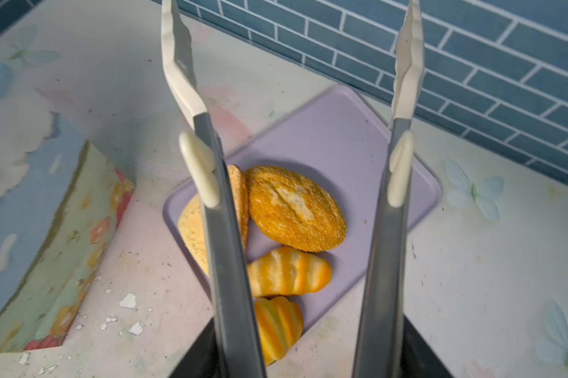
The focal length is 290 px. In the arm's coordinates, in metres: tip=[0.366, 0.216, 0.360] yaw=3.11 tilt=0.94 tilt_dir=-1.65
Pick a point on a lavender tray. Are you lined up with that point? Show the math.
Lavender tray: pixel (329, 141)
Spot straight below the gripper: (284, 322)
Offset right in the picture ~ 0.072 m
Offset up in the picture ~ 0.258 m
Picture right, in the arm's axes = (cos(yaw), sin(yaw)) = (cos(3.11), sin(3.11)) = (-1.000, 0.032)
Picture up, in the arm's axes = (-sin(yaw), cos(yaw)) = (-0.032, -1.000)
Move = offset right * picture right + offset up * picture up = 0.072 * (-1.000, 0.032) + 0.258 * (-0.032, -1.000) = (-0.080, -0.256) m
Goal = tip + move = (0.366, 0.216) + (-0.080, -0.256) = (0.286, -0.040) m
Distance to move = sqrt((-0.080)**2 + (-0.256)**2) = 0.268 m
Lined up (within 0.02 m)? 0.268 >= 0.02, so no
